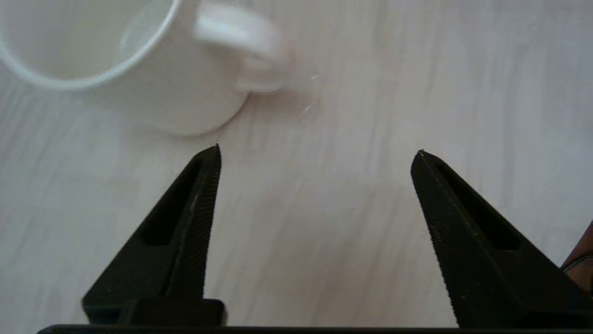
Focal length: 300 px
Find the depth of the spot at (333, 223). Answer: 7.2 in, roughly.
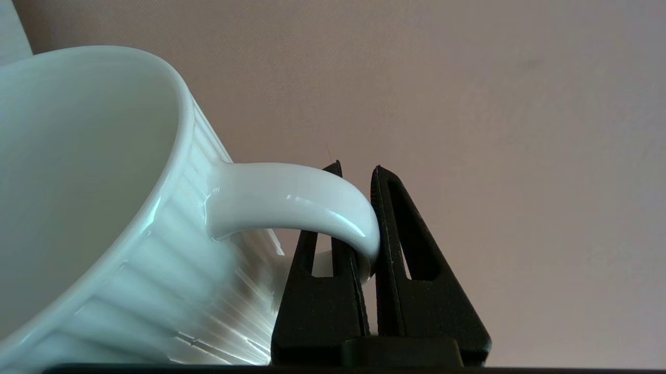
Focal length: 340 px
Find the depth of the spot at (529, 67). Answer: 8.6 in, roughly.
